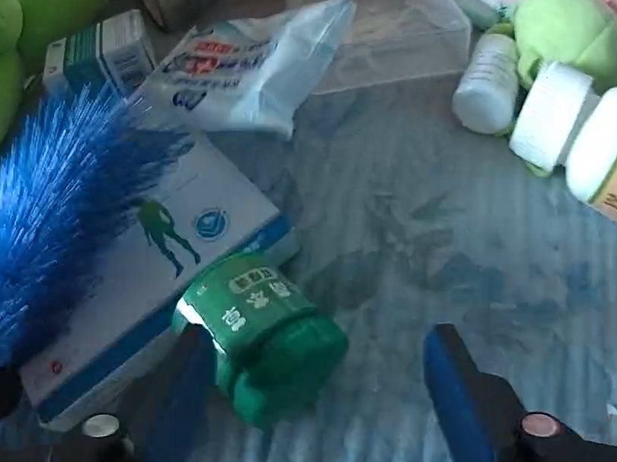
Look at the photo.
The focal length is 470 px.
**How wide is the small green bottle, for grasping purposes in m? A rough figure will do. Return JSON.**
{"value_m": 0.03}

